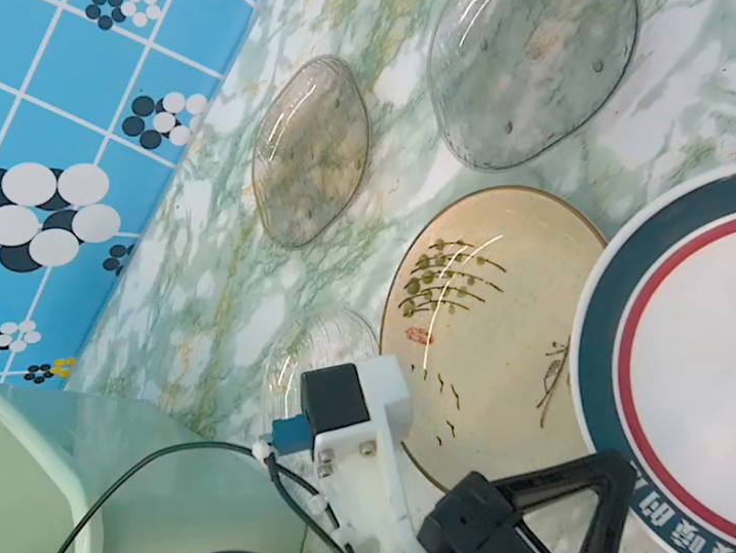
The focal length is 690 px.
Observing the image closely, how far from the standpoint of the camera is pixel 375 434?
294 mm

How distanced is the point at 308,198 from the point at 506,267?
0.697 ft

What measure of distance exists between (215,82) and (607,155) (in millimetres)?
505

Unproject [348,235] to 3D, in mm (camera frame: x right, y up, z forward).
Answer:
(-15, 30, 548)

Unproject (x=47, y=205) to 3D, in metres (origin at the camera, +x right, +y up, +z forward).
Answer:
(-0.373, 0.077, 0.782)

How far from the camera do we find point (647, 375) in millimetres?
356

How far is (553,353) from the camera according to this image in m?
0.41

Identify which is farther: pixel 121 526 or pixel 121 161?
pixel 121 161

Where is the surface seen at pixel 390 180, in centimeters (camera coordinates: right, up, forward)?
(1.7, 6.8, 52.8)

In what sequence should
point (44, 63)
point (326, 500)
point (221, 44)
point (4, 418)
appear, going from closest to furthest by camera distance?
point (326, 500)
point (4, 418)
point (44, 63)
point (221, 44)

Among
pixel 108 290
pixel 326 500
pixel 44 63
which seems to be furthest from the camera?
pixel 108 290

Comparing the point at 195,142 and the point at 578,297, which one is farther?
the point at 195,142

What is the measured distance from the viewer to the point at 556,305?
40.8 centimetres

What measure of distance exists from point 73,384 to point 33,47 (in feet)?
1.42

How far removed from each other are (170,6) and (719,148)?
21.60 inches

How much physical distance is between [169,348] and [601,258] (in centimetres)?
47.7

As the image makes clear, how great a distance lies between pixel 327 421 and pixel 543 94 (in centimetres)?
24.8

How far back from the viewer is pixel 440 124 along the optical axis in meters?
0.48

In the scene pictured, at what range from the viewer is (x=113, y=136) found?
2.515 ft

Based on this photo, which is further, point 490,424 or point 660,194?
point 490,424

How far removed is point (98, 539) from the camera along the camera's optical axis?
0.40m

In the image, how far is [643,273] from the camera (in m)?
0.36

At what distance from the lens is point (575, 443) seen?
38.8 centimetres
